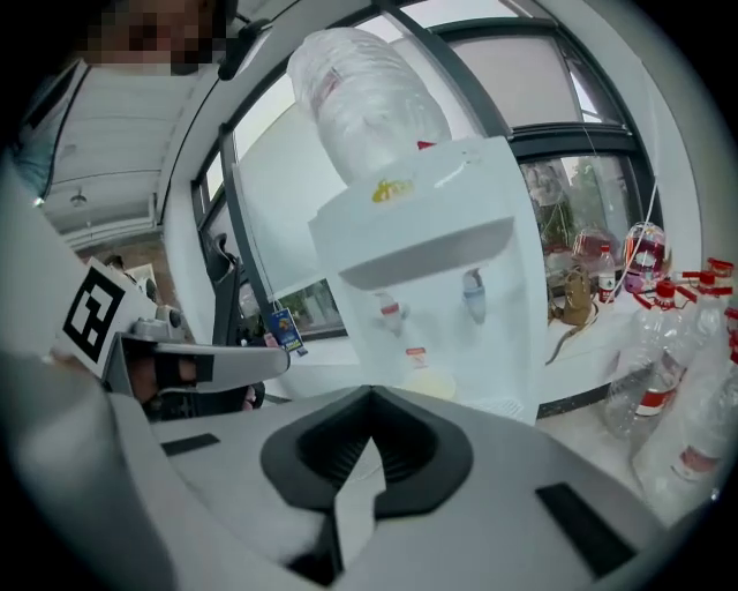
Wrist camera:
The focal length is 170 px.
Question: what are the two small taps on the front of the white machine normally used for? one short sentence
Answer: They're used to pour out drinking water.

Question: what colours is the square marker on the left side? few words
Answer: black and white

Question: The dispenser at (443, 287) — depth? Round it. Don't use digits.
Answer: Nine inches.

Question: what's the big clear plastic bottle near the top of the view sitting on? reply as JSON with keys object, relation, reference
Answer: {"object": "big clear plastic bottle", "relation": "on", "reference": "white water dispenser"}

